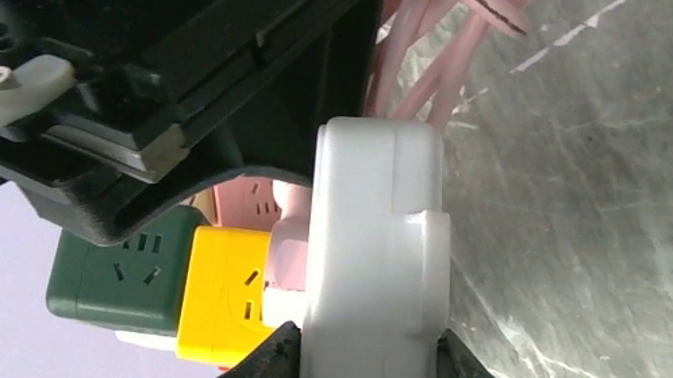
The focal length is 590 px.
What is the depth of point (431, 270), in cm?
13.1
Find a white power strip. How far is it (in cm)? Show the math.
Pixel: (373, 254)
Edges: (307, 284), (447, 293)
Size in the image = √((447 - 307)² + (293 - 284)²) = 140 px
Real size ≈ 3.1 cm
Depth = focal length · real size / size in the image = 590 · 3.1 / 140 = 13.1 cm
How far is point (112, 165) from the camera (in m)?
0.099
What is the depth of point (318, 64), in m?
0.157
